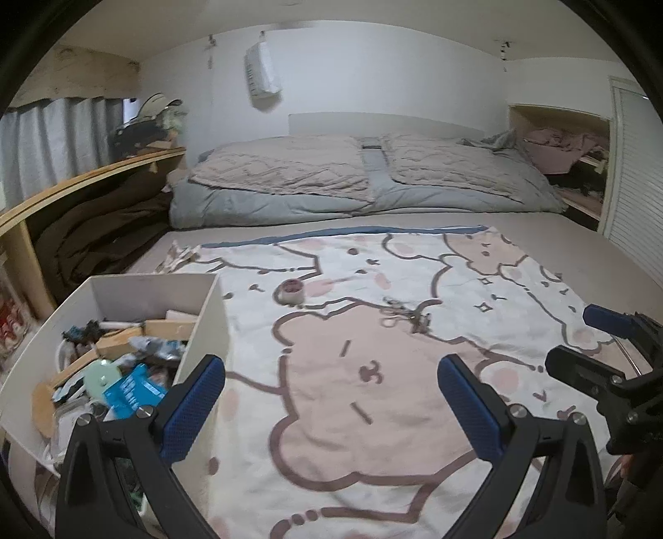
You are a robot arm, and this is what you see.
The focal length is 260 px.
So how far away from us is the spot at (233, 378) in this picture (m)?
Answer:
0.301
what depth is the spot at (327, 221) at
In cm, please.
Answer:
85.8
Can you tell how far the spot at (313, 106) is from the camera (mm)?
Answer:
1034
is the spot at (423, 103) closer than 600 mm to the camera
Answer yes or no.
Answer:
No
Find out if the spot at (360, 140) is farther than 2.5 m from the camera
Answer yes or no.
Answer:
No
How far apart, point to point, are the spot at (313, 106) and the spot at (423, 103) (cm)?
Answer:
60.1
